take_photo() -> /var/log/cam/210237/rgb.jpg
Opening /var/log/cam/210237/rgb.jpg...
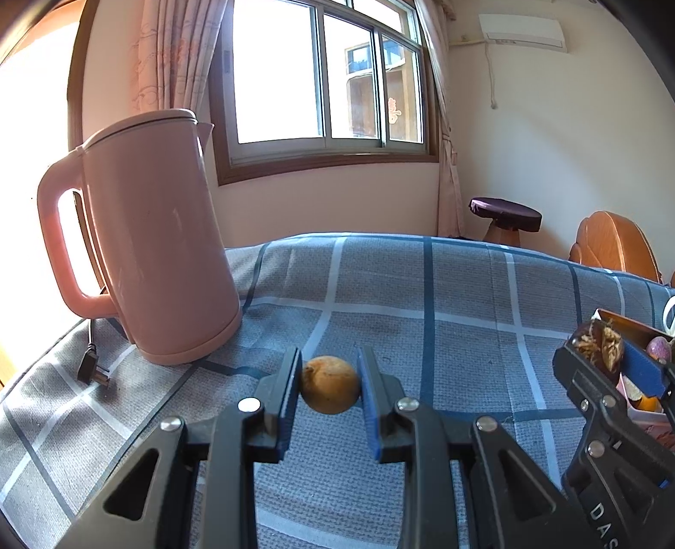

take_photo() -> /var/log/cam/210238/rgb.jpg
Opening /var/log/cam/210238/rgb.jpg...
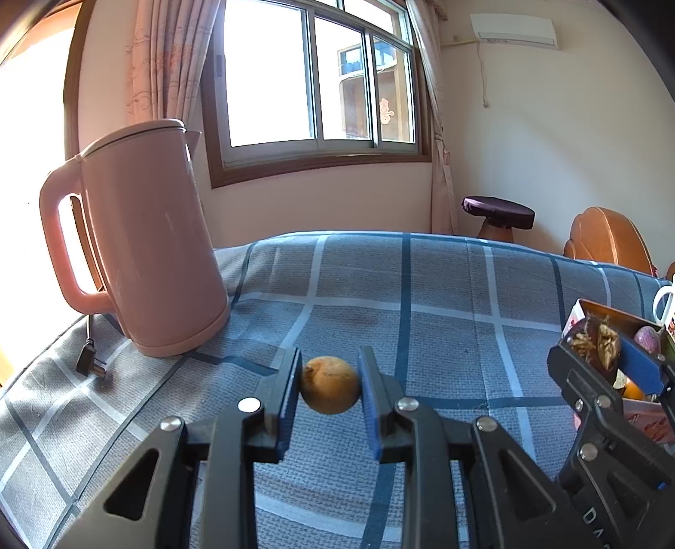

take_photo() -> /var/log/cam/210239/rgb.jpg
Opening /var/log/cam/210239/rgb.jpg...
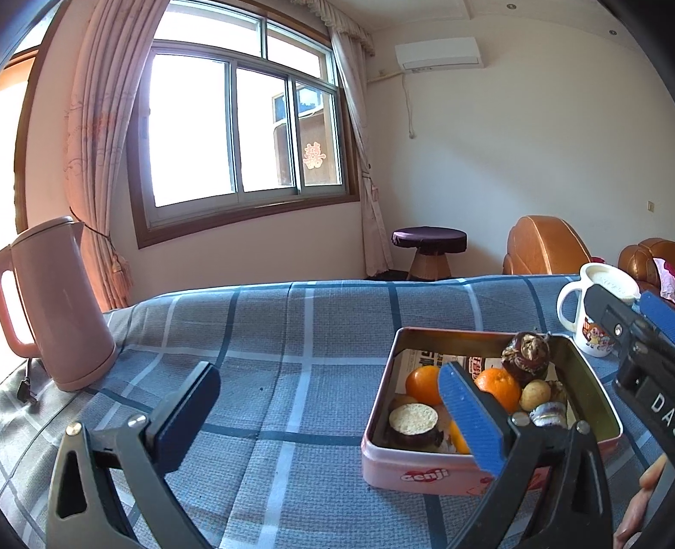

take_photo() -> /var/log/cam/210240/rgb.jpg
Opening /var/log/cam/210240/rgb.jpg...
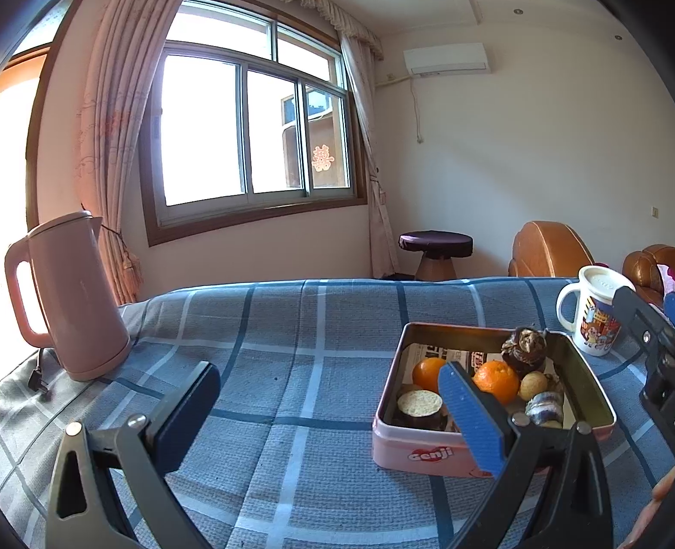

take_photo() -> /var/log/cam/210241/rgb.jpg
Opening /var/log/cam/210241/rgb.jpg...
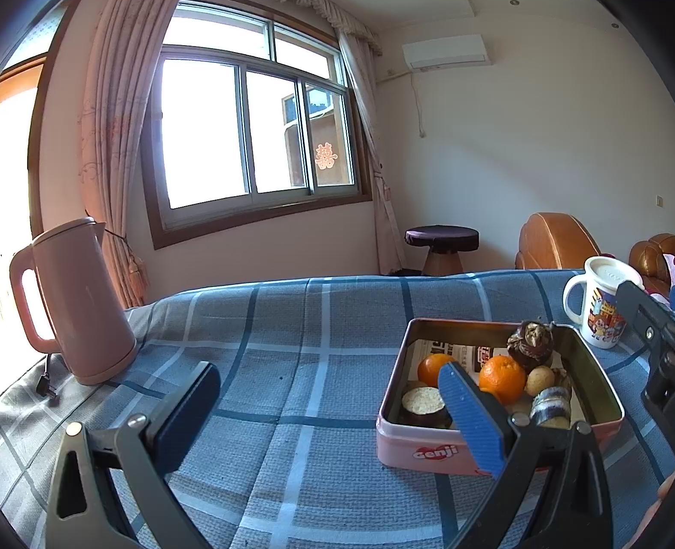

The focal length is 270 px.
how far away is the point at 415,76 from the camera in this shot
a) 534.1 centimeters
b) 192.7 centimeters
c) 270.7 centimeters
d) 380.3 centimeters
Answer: b
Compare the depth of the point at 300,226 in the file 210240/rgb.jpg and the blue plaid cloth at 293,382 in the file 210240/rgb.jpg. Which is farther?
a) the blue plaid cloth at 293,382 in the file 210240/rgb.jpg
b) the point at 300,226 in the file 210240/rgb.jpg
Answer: b
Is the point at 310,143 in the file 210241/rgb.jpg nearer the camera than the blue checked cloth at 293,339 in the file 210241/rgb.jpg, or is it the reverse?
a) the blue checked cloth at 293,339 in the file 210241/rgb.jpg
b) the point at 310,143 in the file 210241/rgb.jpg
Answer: a
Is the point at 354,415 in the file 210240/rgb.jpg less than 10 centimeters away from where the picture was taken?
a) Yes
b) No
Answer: b
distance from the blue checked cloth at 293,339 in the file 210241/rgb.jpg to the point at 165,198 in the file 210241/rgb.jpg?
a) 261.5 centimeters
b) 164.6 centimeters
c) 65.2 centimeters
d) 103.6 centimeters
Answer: d
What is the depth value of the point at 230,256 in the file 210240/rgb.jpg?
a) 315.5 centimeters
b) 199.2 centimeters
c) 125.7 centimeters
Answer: c
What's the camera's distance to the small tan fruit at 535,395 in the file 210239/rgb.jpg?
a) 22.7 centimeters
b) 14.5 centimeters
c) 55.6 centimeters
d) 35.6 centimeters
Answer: b
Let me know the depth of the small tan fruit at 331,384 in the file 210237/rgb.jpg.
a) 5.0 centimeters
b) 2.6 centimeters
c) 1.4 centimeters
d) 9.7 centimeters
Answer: d
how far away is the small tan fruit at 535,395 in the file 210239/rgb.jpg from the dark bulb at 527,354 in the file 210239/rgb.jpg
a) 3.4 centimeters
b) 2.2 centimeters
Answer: a
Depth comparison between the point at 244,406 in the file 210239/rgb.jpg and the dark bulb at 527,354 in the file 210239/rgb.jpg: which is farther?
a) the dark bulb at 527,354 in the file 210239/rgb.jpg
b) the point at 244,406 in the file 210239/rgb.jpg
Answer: b
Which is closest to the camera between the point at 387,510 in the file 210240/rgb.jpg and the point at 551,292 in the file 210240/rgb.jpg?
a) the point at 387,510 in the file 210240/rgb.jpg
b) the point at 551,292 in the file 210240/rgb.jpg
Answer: a
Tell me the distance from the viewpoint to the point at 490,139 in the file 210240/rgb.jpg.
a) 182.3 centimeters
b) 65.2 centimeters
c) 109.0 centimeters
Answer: a
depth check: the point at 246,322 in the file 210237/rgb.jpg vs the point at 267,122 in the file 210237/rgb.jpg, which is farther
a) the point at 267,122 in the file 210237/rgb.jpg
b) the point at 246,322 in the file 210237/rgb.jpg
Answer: a
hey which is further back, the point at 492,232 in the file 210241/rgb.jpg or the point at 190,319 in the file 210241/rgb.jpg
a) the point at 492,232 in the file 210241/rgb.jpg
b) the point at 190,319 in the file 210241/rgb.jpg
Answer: a
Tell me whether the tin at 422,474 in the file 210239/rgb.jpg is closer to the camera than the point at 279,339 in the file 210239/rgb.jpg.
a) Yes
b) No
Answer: a
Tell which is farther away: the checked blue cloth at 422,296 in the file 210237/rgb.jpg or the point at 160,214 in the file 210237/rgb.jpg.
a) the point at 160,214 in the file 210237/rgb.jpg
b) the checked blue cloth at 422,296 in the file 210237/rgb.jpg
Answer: b
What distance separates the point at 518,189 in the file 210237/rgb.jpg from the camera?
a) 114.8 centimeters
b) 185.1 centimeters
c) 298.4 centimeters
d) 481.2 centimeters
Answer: b
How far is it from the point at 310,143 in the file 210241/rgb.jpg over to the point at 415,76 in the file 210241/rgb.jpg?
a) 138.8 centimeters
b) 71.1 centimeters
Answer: a
